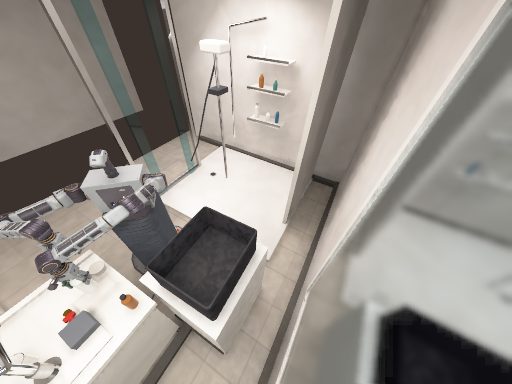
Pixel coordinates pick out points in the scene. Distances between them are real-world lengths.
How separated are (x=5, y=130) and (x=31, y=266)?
292.7 centimetres

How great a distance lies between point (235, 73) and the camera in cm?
292.5

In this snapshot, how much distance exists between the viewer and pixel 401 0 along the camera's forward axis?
172.1 cm

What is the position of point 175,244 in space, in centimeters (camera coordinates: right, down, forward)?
(-51.1, 33.3, 117.8)

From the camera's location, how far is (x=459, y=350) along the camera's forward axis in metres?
0.135

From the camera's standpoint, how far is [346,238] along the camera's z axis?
0.667 metres

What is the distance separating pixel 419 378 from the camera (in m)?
0.157

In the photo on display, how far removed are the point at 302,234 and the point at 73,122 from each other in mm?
5208

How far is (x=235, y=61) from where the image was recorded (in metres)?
2.812

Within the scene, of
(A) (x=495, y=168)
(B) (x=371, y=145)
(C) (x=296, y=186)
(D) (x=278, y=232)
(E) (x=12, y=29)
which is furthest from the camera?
(E) (x=12, y=29)

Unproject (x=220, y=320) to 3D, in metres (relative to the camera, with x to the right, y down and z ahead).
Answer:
(-0.203, 0.735, 1.062)

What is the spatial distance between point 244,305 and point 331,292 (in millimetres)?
1077

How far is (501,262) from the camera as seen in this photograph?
0.132 m

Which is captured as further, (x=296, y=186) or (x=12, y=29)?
(x=12, y=29)

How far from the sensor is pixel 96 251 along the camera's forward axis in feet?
7.247

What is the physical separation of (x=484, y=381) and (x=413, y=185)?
27.4cm

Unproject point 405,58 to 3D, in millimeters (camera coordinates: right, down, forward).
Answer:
(1158, -1034, 1439)

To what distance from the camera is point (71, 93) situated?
149.42 inches

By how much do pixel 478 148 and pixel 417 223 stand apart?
0.108 meters

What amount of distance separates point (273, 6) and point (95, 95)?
2188 mm

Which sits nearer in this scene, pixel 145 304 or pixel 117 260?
pixel 145 304

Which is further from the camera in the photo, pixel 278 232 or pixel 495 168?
pixel 278 232

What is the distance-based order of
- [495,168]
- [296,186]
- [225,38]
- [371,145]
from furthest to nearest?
[225,38]
[296,186]
[371,145]
[495,168]
